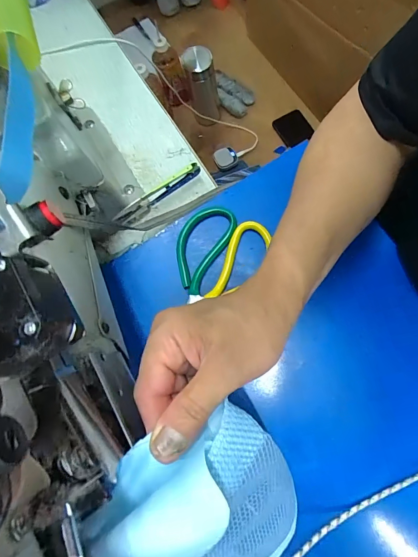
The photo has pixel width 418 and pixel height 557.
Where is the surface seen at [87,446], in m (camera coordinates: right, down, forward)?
(-0.063, 0.087, 0.195)

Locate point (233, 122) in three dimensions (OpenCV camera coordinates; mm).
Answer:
(67, -428, 881)

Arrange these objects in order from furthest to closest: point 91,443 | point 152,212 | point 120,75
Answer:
point 120,75
point 152,212
point 91,443

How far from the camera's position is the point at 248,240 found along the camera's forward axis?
0.387 metres

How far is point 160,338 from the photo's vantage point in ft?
0.717

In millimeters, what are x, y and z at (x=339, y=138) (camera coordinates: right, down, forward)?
(118, -126, 283)

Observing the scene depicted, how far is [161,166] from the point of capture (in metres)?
0.444

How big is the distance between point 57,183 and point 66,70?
282mm

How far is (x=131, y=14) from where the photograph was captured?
933 mm

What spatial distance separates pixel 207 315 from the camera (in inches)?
8.52

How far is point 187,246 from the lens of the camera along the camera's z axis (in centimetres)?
39.0

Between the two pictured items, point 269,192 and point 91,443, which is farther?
point 269,192

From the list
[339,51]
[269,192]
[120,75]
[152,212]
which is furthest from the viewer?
[339,51]

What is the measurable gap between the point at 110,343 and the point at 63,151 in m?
0.166

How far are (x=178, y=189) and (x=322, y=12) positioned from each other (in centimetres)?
52.5

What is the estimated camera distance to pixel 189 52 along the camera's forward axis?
0.690 meters

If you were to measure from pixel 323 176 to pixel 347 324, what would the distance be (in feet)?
0.668

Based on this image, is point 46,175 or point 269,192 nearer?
point 46,175

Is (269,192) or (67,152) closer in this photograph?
(67,152)

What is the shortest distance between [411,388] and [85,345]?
0.372m

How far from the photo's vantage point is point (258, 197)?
38.3 centimetres

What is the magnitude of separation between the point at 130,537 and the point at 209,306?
4.74 inches

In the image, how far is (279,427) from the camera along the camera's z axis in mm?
382
